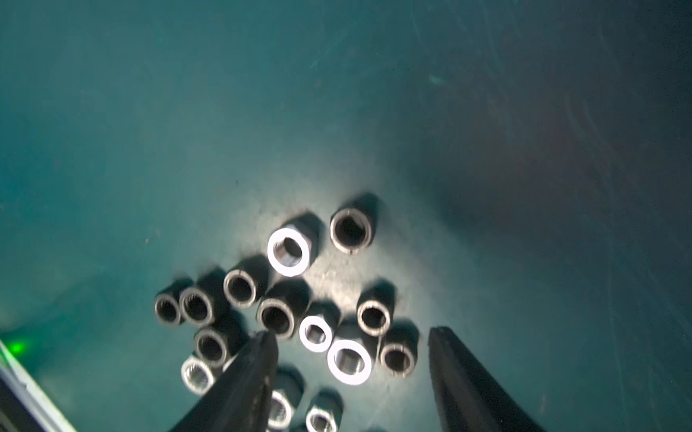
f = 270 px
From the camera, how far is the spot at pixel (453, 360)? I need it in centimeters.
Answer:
Roughly 7.9 centimeters from the viewpoint.
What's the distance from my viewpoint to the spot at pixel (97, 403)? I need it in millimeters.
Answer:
That's 214 millimeters.
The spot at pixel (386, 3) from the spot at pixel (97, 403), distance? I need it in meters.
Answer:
Around 0.325 meters, point to point.
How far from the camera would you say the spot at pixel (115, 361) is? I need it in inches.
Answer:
7.9 inches.
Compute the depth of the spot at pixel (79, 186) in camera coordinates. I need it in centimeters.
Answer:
Its depth is about 17.6 centimeters.
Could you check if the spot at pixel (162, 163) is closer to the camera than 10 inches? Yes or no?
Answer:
yes
